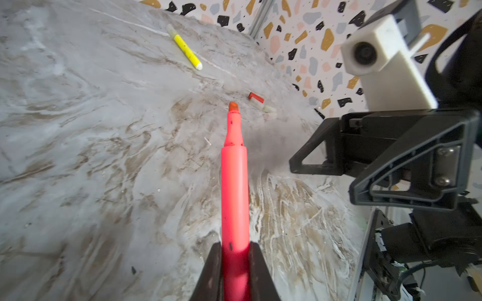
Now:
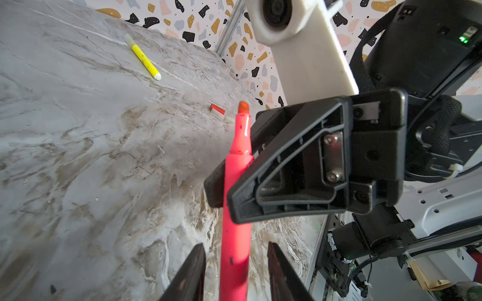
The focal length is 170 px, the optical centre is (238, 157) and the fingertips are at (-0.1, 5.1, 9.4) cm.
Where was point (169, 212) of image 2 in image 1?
[219, 204]
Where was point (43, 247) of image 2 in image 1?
[123, 232]
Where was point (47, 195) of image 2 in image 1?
[120, 185]
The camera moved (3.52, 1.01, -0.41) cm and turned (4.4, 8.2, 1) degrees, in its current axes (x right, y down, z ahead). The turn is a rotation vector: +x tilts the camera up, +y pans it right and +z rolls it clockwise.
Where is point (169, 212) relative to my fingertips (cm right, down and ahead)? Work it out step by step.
Same point in image 1: (219, 204)
Lens distortion: small
Corrected for the turn = (219, 204) rotated by (-4.4, -8.2, -1) degrees = (194, 220)
Shift in x = 194 - 169 = 25 px
Pixels from centre = 194 - 238 = -44 px
Depth = (focal length * move right - pixels from centre * move ahead) / shift = (170 * 3.52 - (-44) * (-0.41)) / 25 = (598.4 - 18.04) / 25 = 580.36 / 25 = 23.2 cm
Right of the camera ≈ -9.5 cm
Down from the camera ≈ 7.0 cm
From the fingertips = (right, down, depth) - fingertips = (-9.5, 7.0, 23.2) - (-0.1, 5.1, 9.4) = (-9.4, 1.9, 13.8) cm
Would the fingertips close on that exact spot? no
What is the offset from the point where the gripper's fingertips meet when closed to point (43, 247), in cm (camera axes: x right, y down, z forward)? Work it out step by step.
Same point in image 1: (123, 232)
Lens distortion: small
Corrected for the turn = (123, 232) rotated by (-4.4, -8.2, -1) degrees = (79, 261)
Shift in x = 79 - 43 = 36 px
Pixels from centre = 79 - 238 = -159 px
Depth = (focal length * move right - pixels from centre * move ahead) / shift = (170 * 3.52 - (-159) * (-0.41)) / 36 = (598.4 - 65.19) / 36 = 533.21 / 36 = 14.8 cm
Right of the camera ≈ -17.0 cm
Down from the camera ≈ 7.3 cm
From the fingertips = (right, down, depth) - fingertips = (-17.0, 7.3, 14.8) - (-0.1, 5.1, 9.4) = (-16.9, 2.2, 5.4) cm
Would the fingertips close on that exact spot? no
